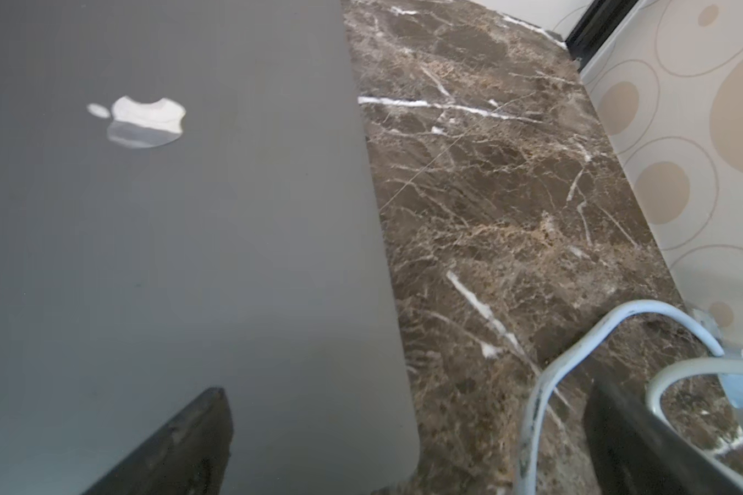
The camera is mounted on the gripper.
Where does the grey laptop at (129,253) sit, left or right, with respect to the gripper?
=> It's left for the grey laptop at (129,253).
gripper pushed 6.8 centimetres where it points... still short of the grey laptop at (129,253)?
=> no
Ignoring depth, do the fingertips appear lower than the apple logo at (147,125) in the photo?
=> Yes.
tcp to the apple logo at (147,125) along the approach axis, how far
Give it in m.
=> I'd say 0.104 metres.
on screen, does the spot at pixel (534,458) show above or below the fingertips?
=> The spot at pixel (534,458) appears below the fingertips in the image.
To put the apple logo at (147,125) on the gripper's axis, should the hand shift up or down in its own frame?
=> Go up.
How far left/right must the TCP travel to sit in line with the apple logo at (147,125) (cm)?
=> Close to 12.5 centimetres left.
